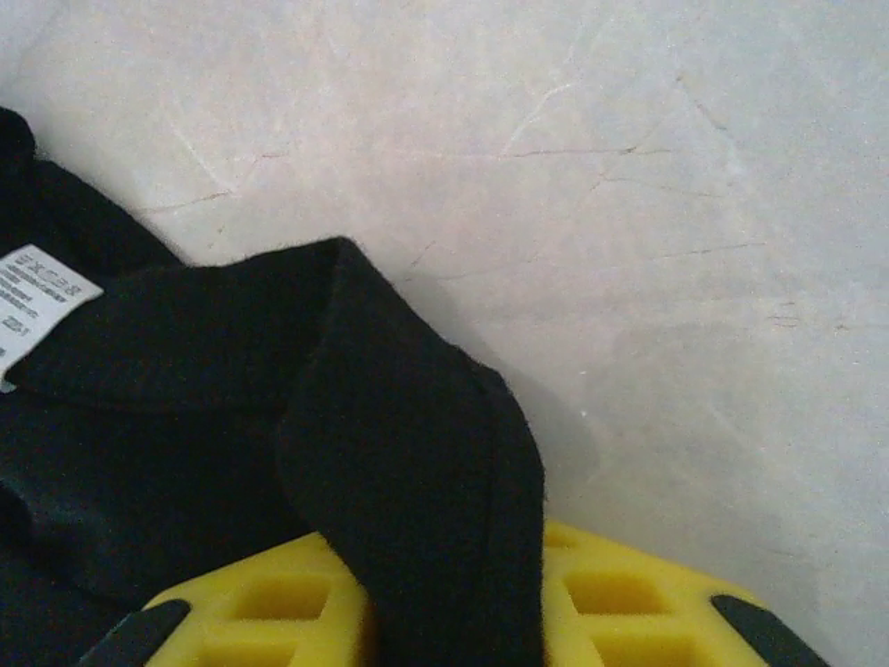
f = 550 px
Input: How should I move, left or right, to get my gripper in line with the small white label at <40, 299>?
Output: From what I can see, left.
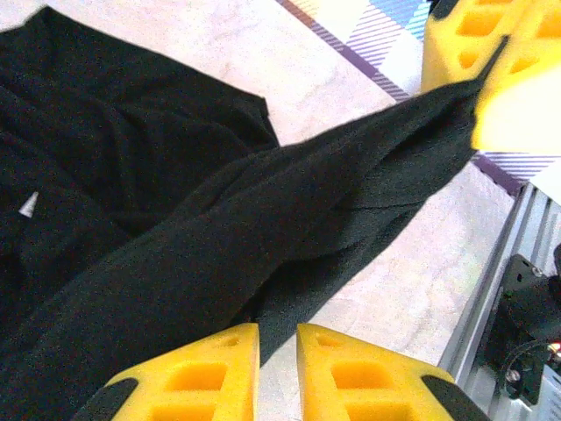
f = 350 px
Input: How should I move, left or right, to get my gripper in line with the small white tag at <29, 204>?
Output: From what I can see, left.
